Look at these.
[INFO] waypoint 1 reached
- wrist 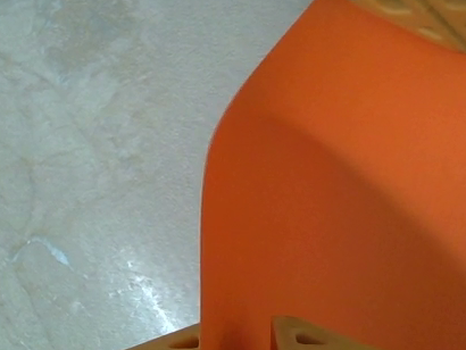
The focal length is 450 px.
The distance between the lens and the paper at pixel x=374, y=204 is 120 mm.
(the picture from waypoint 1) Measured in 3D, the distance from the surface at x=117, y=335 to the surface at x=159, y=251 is 29 mm.
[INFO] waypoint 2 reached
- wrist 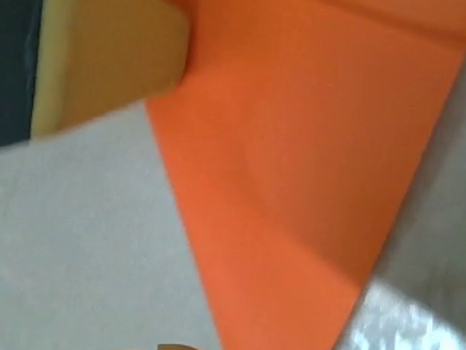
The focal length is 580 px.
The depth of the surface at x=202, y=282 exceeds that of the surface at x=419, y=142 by 34 mm.
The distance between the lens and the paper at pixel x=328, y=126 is 112 mm.
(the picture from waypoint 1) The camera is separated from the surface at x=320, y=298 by 120 mm.
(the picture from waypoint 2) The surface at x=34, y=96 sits 96 mm from the camera.
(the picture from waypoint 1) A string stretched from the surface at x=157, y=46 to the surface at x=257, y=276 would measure 93 mm.
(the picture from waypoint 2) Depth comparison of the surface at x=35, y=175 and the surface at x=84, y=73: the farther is the surface at x=35, y=175.
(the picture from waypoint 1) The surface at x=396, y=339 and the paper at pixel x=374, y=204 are 35 mm apart.
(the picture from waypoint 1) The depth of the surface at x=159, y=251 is 144 mm.
